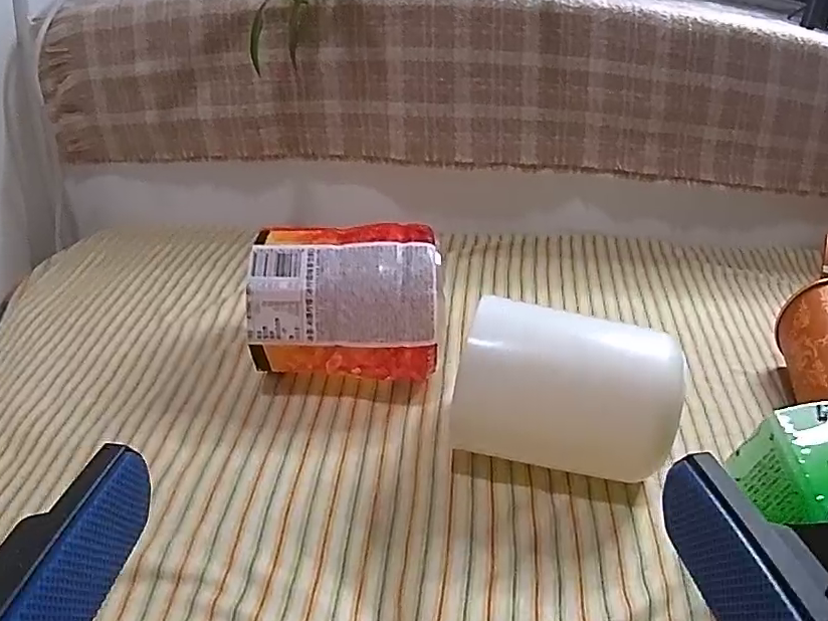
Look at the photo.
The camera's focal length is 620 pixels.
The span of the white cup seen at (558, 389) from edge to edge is 7 cm.
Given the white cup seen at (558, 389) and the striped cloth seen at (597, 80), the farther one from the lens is the striped cloth.
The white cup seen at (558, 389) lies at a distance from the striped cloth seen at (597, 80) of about 27 cm.
